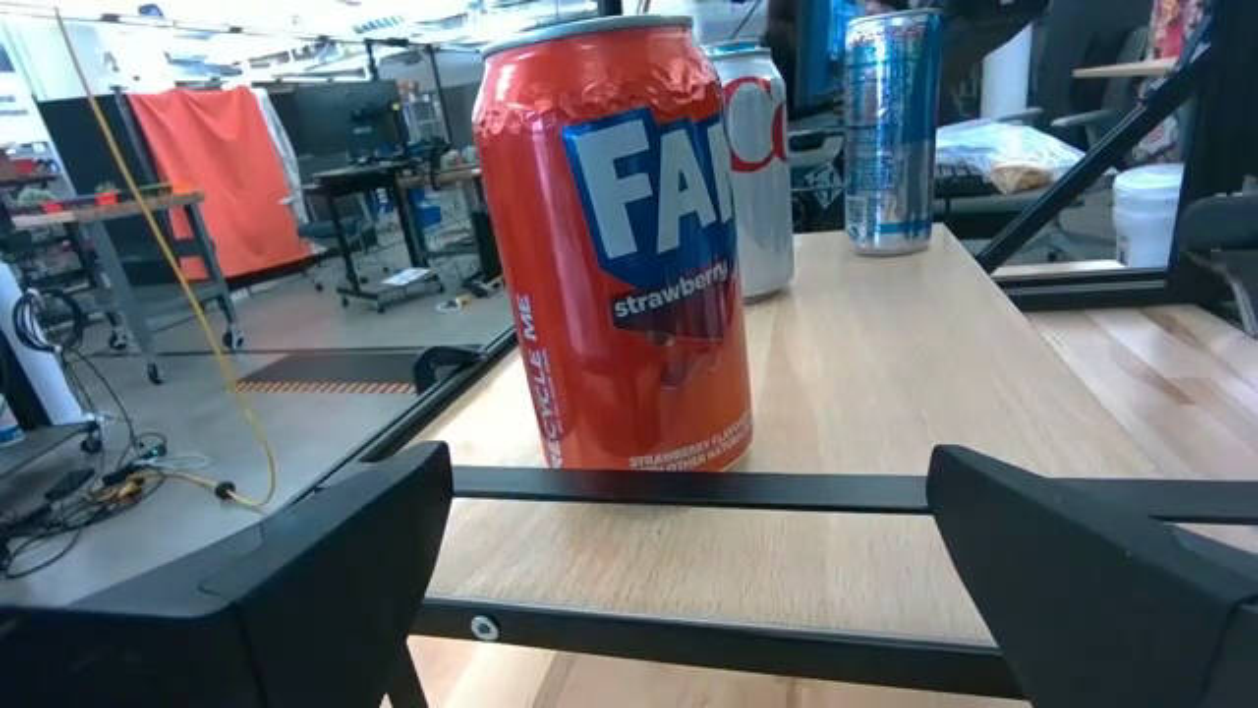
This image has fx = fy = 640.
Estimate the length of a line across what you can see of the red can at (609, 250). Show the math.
Actual size: about 6.9 cm
Opposite edges: (504, 266), (733, 233)
Size in the image = sqrt((733 - 504)^2 + (266 - 233)^2) = 231 px
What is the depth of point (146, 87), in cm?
483.8
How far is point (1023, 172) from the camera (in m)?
1.008
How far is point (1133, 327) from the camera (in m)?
0.622
